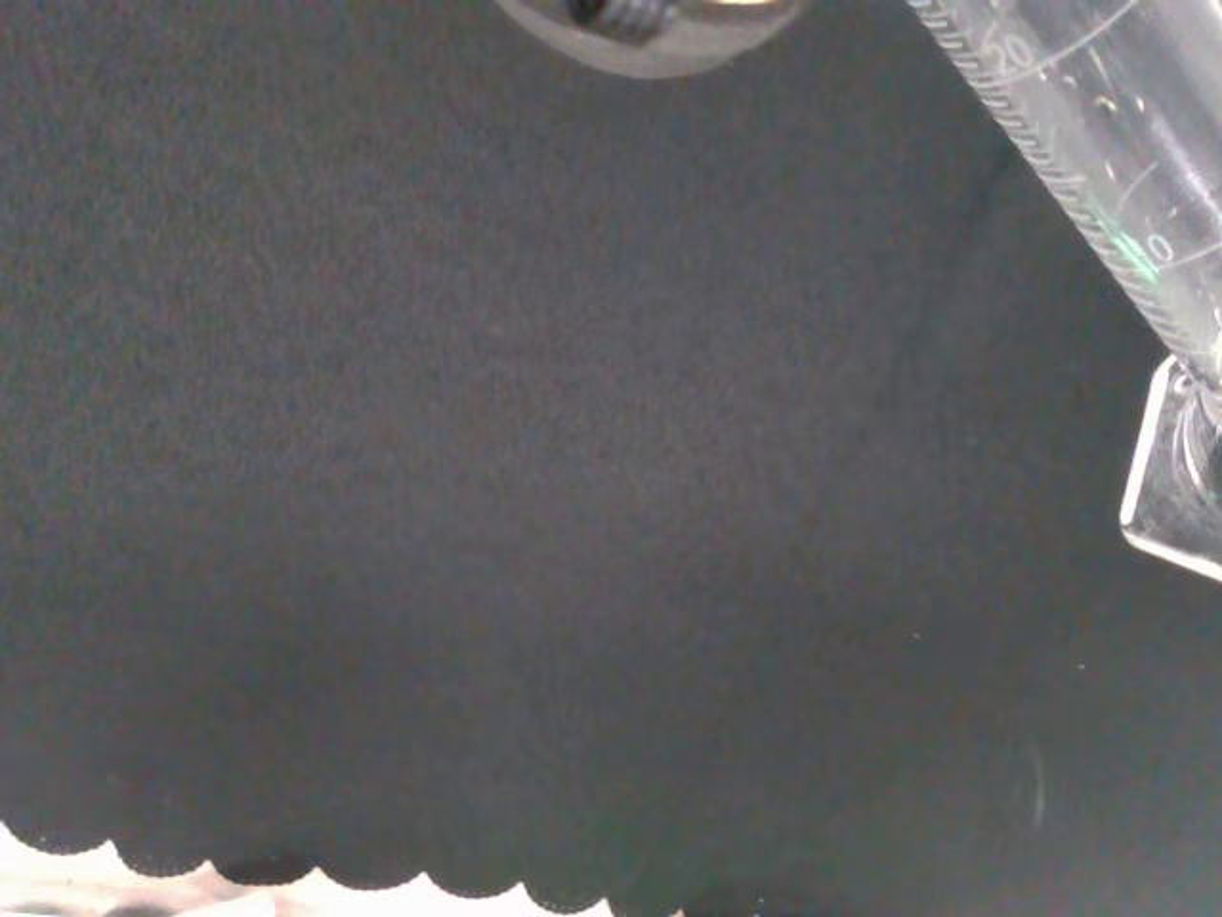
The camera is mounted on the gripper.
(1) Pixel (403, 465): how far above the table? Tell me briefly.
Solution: Measured up from the table, pixel (403, 465) is at 0.0 centimetres.
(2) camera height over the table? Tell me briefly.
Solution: The lens's height over the table is 30.2 centimetres.
